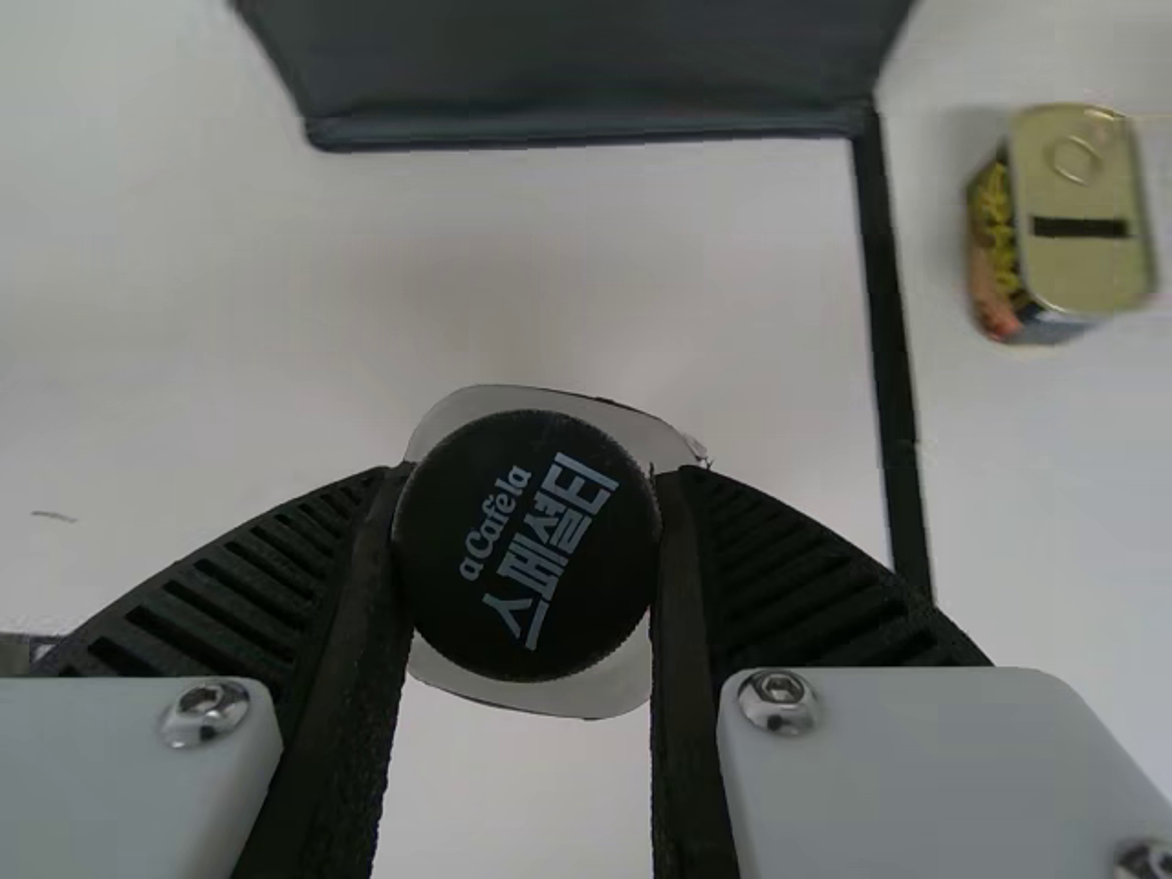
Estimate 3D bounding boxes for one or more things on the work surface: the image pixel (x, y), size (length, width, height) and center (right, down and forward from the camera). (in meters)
- rectangular metal can: [1059, 233], [0.103, 0.061, 0.048], [0.216, -0.095, 0.335] m

